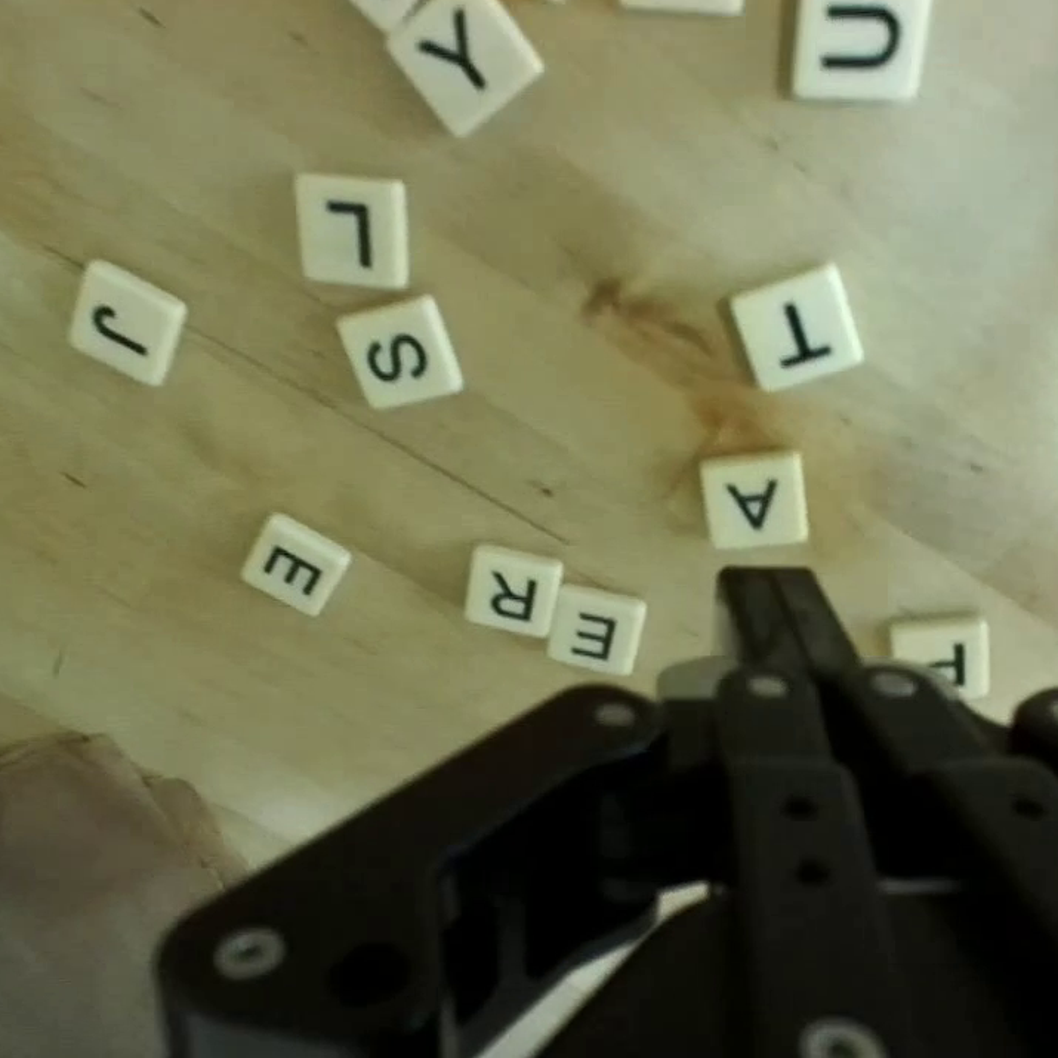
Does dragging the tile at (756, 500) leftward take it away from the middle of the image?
no
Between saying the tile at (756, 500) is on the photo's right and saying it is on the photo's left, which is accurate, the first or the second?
the first
